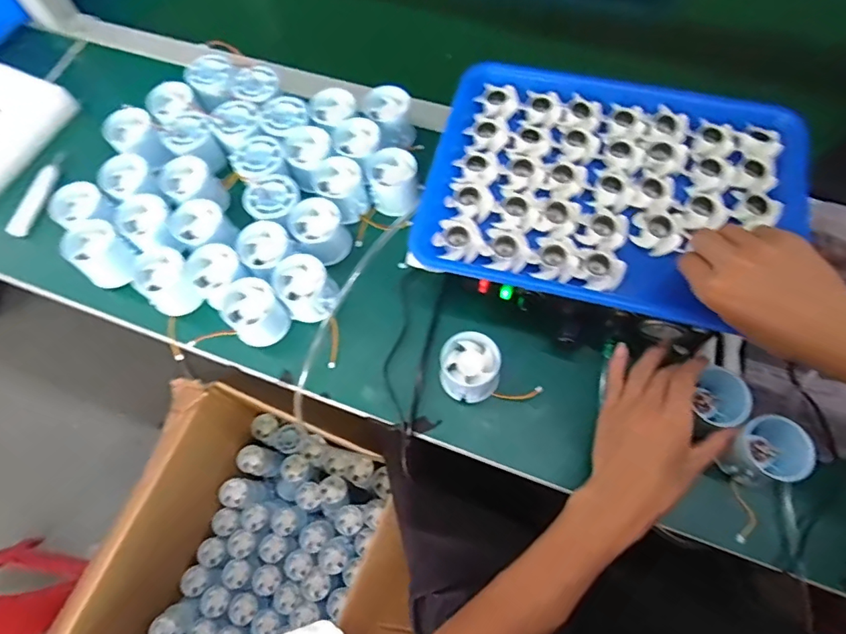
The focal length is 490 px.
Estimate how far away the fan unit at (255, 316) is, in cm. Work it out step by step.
Edge pixels: (232, 282), (275, 344)
Actual size ≈ 7.6 cm
Size in pixels = √((275 - 232)² + (344 - 282)²) = 75 px
Depth = focal length · actual size / size in pixels = 490 · 7.6 / 75 = 49.7 cm
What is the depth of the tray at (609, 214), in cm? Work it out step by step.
Edge pixels: (433, 156), (807, 234)
Actual size ≈ 36.7 cm
Size in pixels = √((807 - 433)² + (234 - 156)²) = 382 px
Depth = focal length · actual size / size in pixels = 490 · 36.7 / 382 = 47.1 cm
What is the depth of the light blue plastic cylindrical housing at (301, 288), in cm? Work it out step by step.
Edge pixels: (283, 258), (324, 319)
Actual size ≈ 7.4 cm
Size in pixels = √((324 - 283)² + (319 - 258)²) = 73 px
Depth = focal length · actual size / size in pixels = 490 · 7.4 / 73 = 49.7 cm
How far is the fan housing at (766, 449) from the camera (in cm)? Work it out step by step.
Edge pixels: (716, 461), (816, 461)
Actual size ≈ 8.5 cm
Size in pixels = 816 - 716 = 100 px
Depth = focal length · actual size / size in pixels = 490 · 8.5 / 100 = 41.6 cm
